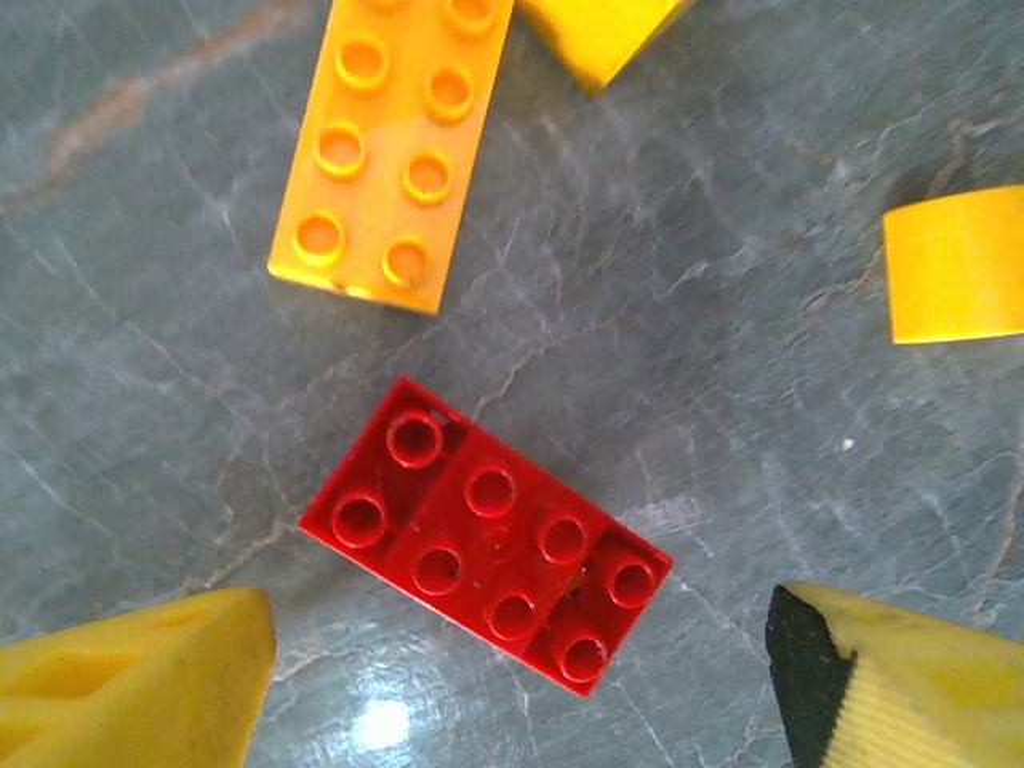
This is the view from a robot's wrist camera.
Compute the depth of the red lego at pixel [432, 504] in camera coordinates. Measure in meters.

About 0.108 m.

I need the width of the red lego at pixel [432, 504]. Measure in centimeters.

roughly 3.1 cm

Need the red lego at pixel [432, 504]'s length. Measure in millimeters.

60 mm, roughly.

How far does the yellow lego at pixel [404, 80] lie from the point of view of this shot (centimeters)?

Its depth is about 11.4 cm.

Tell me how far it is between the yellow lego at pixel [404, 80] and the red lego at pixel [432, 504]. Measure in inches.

Best guess: 3.0 in.

